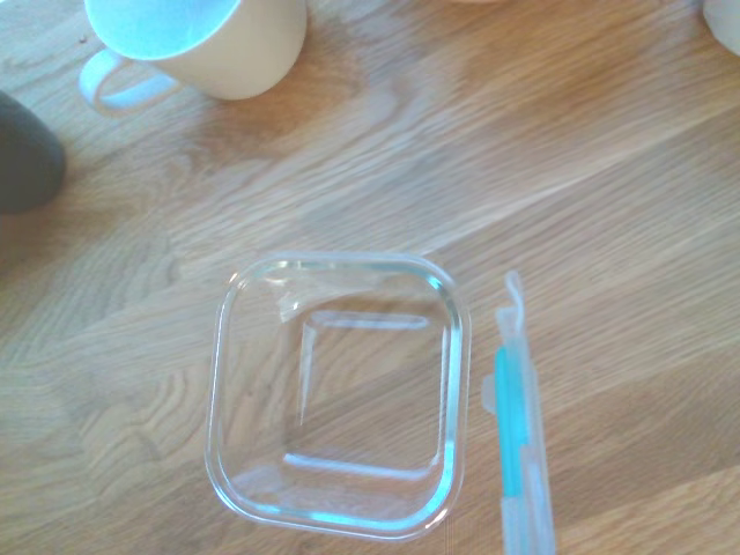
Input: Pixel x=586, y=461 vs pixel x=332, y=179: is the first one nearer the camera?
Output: yes
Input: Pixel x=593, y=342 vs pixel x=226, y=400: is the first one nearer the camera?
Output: yes
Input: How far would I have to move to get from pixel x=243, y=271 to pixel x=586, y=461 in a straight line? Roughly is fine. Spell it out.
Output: nine inches
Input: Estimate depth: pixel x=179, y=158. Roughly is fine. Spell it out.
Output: seventeen inches
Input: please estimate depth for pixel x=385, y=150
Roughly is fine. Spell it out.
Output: sixteen inches
